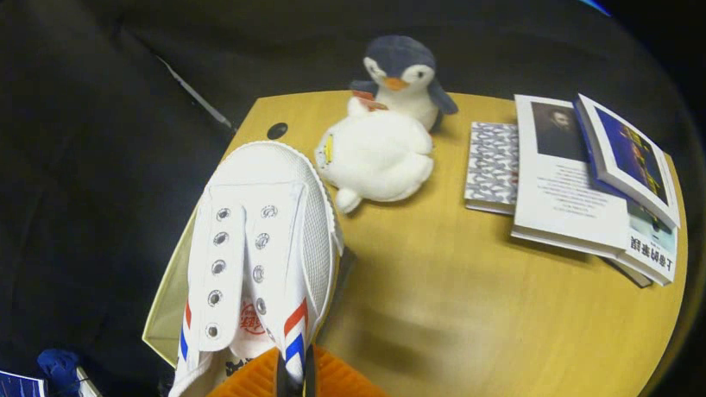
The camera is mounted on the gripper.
Operator: Let me know the depth of the bench located at (470, 321).
A) 0.32 meters
B) 0.16 meters
C) 0.08 meters
Robot: A) 0.32 meters
Operator: Let me know the depth of the penguin toy located at (402, 79).
A) 0.20 meters
B) 0.34 meters
Robot: B) 0.34 meters
Operator: Let me know the depth of the white plush toy located at (376, 157).
A) 0.38 meters
B) 0.61 meters
Robot: A) 0.38 meters
Operator: Let me know the depth of the patterned notebook located at (494, 166).
A) 0.36 meters
B) 0.79 meters
Robot: A) 0.36 meters
Operator: Let me know the depth of pixel (493, 356).
A) 0.28 meters
B) 0.67 meters
C) 0.18 meters
D) 0.43 meters
Robot: A) 0.28 meters
Operator: Let me know the depth of pixel (104, 65).
A) 0.54 meters
B) 0.29 meters
Robot: A) 0.54 meters
Operator: In this picture, how far from the camera is pixel (512, 290)?
A) 0.19 meters
B) 0.33 meters
Robot: B) 0.33 meters
